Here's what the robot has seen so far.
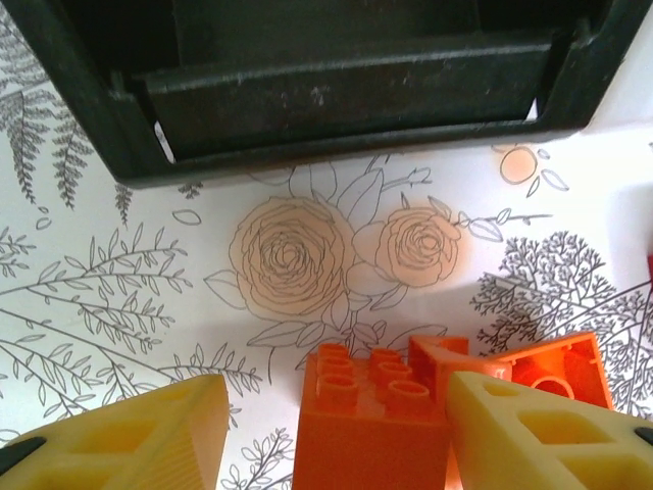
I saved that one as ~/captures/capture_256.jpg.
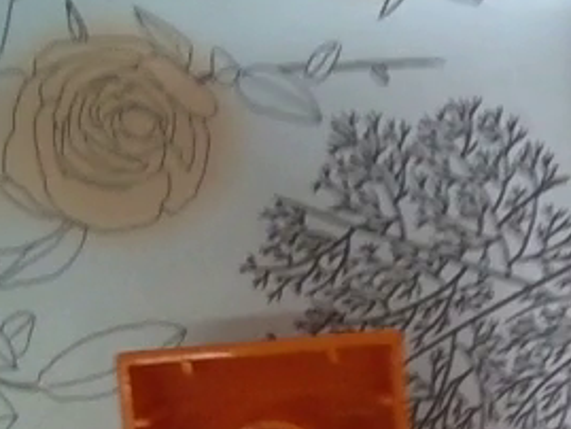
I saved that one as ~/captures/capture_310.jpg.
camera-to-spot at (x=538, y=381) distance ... 11 centimetres
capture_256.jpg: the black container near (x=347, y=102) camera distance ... 9 centimetres
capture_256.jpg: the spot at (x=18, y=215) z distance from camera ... 13 centimetres
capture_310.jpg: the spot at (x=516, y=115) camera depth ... 12 centimetres
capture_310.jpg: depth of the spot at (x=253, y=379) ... 9 centimetres
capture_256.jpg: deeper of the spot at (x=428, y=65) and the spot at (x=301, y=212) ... the spot at (x=301, y=212)
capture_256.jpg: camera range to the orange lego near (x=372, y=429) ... 8 centimetres
